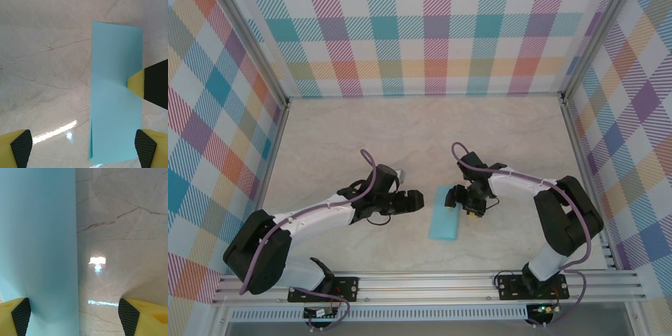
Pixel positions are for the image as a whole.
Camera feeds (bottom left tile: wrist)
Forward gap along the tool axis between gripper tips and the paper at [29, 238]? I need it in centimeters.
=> The paper at [29, 238]: 1.7 centimeters.
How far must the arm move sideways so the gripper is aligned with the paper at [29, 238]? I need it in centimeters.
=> It comes to 3.0 centimeters to the left.
